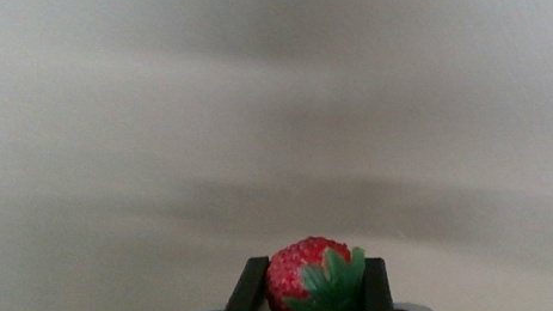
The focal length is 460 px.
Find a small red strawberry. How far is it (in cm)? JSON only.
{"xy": [315, 273], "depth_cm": 13.4}
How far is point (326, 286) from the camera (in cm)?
13.3
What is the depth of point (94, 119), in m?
0.218
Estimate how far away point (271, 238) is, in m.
0.225
